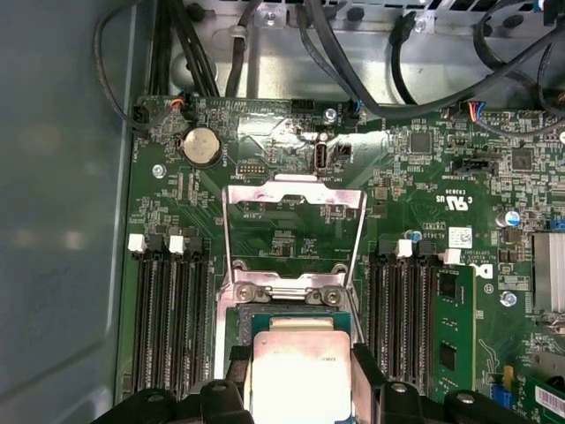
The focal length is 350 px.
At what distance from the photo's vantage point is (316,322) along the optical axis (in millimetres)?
155

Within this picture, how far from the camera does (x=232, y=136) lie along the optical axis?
197 mm

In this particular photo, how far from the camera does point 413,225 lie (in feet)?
0.636

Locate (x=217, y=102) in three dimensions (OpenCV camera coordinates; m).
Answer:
(-0.036, -0.064, 0.199)

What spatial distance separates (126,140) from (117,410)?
0.464ft

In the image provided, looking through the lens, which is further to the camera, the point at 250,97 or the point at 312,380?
the point at 250,97

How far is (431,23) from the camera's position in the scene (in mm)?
218

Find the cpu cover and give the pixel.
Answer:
(294, 182)

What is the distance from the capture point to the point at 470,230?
194mm

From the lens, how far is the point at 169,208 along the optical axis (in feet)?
0.635

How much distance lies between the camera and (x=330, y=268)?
191mm

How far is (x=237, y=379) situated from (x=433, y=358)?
11.3 centimetres

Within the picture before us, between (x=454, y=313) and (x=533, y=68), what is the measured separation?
0.150 metres

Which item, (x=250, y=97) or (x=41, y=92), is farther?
(x=250, y=97)

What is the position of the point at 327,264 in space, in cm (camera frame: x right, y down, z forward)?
(2.5, 2.7, 19.1)

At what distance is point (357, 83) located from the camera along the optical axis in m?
0.163

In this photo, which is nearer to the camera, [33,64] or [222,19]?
[33,64]

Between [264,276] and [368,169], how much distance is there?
8.3cm
